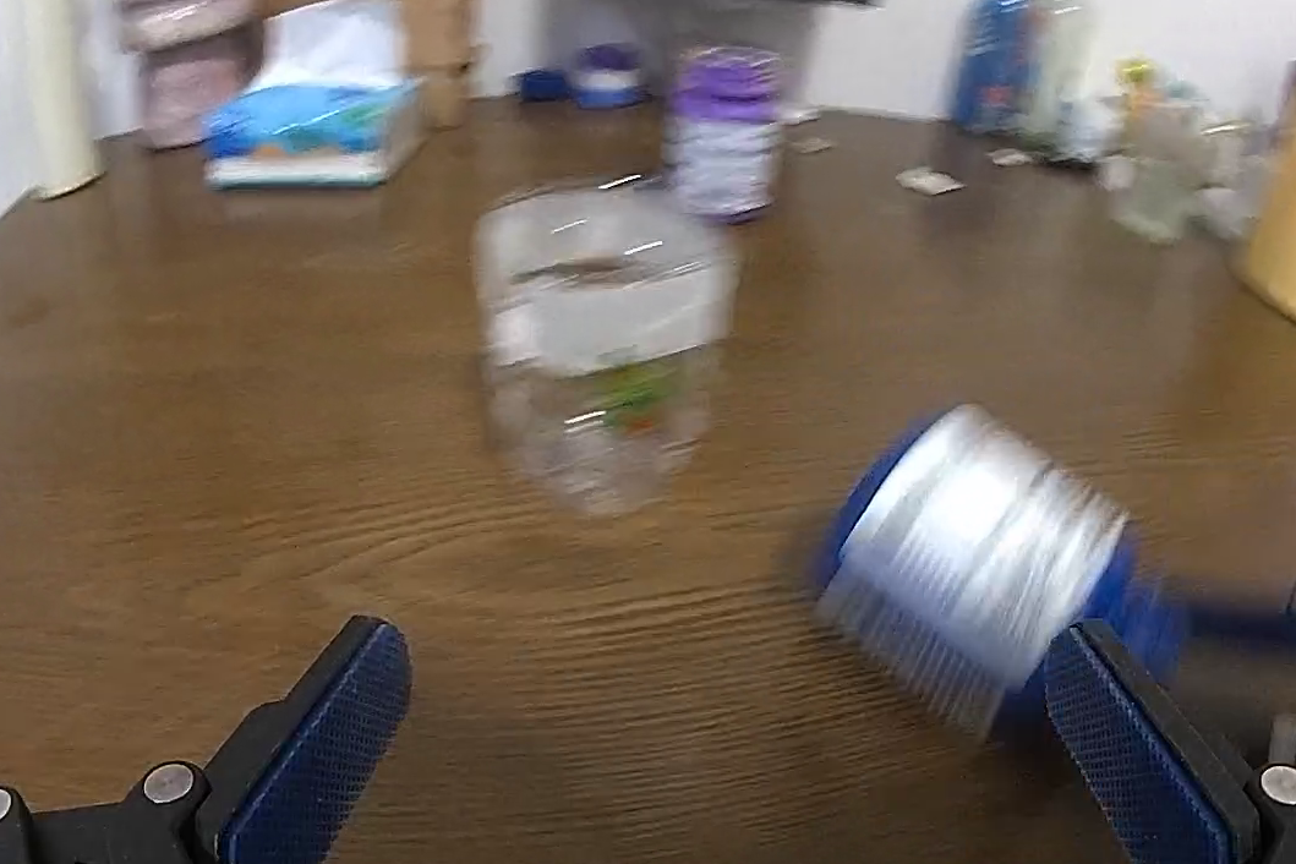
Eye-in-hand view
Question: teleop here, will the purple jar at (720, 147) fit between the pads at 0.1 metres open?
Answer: yes

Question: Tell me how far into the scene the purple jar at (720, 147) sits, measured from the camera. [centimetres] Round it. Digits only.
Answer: 42

